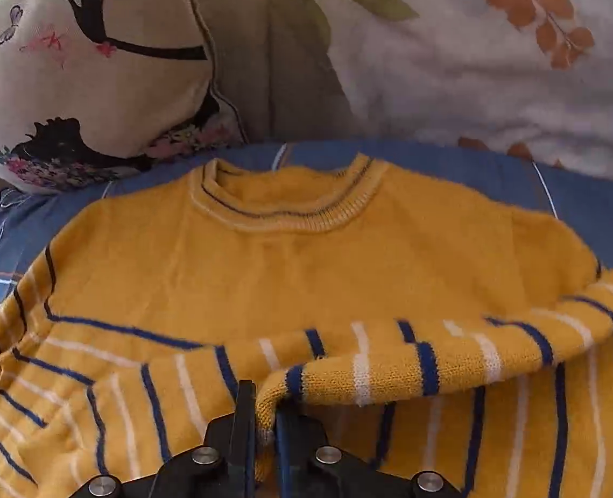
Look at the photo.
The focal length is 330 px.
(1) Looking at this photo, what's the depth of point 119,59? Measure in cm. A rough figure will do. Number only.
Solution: 18
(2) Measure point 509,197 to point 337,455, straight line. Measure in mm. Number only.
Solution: 209
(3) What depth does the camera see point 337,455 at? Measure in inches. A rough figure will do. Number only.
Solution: 3
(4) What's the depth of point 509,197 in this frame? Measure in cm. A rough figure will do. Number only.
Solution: 20
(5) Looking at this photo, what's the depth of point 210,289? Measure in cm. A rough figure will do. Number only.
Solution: 19
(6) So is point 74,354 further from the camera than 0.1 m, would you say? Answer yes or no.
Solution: yes
